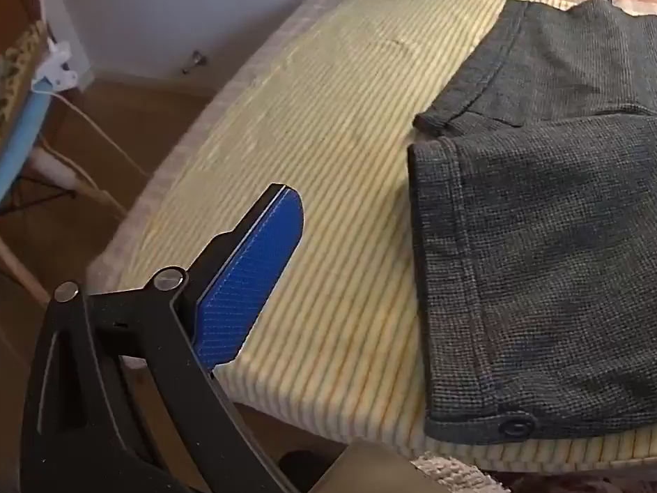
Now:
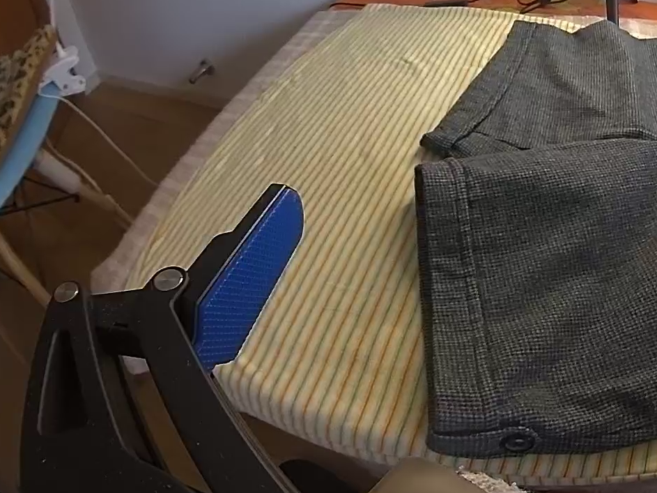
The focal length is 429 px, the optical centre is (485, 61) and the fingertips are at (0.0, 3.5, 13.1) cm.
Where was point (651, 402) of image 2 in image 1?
[653, 383]
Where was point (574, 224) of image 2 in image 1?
[570, 201]
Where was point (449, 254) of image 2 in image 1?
[443, 234]
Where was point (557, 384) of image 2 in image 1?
[557, 366]
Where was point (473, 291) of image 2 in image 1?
[468, 272]
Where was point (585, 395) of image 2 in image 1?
[585, 377]
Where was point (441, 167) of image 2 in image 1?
[433, 146]
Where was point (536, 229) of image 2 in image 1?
[531, 207]
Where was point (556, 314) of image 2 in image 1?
[553, 295]
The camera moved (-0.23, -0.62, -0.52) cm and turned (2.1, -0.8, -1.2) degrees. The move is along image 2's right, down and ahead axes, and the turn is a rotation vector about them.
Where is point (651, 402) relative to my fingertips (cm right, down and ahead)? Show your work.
In image 1: (653, 383)
Lens distortion: too large to triangulate
Depth ≈ 16.9 cm
Right of the camera ≈ 9.3 cm
Down from the camera ≈ 19.0 cm
Offset = (right, down, depth) - fingertips = (9.3, 19.0, 16.9) - (0.0, 3.5, 13.1) = (9.3, 15.5, 3.8) cm
Between the fingers? no
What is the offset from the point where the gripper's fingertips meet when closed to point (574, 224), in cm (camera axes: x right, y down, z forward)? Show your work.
In image 1: (570, 201)
Lens distortion: small
Without the rotation = (570, 201) rotated by (-2.1, 0.8, 1.2) degrees = (574, 221)
Parallax in y = 221 - 224 = -3 px, too small to triangulate
Depth ≈ 28.2 cm
Right of the camera ≈ 6.3 cm
Down from the camera ≈ 11.4 cm
Offset = (right, down, depth) - fingertips = (6.3, 11.4, 28.2) - (0.0, 3.5, 13.1) = (6.3, 7.9, 15.1) cm
Between the fingers? no
